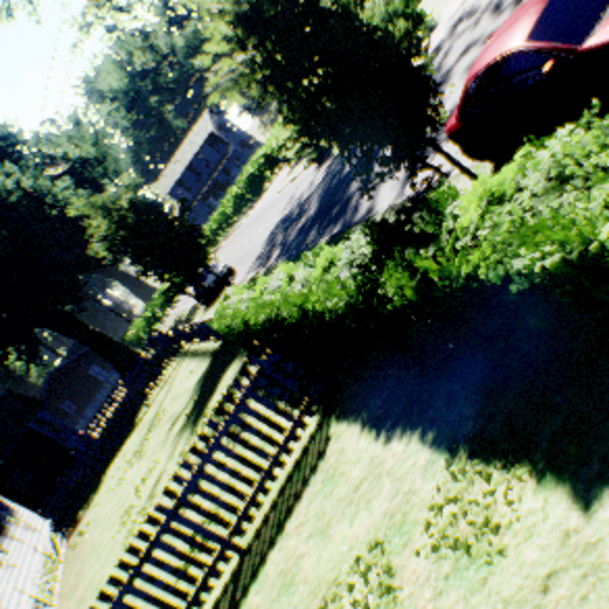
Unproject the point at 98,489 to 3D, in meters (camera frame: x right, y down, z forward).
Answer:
(-9.26, 8.50, 33.02)

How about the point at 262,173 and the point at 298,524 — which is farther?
the point at 262,173

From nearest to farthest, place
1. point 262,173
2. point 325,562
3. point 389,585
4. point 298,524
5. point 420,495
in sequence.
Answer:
point 389,585, point 420,495, point 325,562, point 298,524, point 262,173

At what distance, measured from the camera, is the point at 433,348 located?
8377mm

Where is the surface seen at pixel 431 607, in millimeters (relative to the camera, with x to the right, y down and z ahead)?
(1187, 2721, 6068)

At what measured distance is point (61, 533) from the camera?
106ft

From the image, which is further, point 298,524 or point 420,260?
point 298,524

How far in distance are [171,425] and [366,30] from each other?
63.2ft

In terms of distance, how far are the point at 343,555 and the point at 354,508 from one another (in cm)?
64

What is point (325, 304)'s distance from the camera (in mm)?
9162

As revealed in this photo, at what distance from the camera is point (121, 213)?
1061 inches

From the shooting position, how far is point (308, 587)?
844 centimetres

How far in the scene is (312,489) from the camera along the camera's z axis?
10127 mm

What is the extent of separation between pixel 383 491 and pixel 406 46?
6.05 m

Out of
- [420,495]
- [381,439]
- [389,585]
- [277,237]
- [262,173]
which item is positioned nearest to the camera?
[389,585]

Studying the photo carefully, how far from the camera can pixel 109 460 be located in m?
37.2

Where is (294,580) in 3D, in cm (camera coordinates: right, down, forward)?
(-6, 355, 891)

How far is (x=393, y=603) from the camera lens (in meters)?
6.55

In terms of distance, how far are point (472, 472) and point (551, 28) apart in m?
5.62

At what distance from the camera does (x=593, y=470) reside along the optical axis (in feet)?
16.9

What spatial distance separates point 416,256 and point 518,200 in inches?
60.1

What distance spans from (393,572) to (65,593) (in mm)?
20237
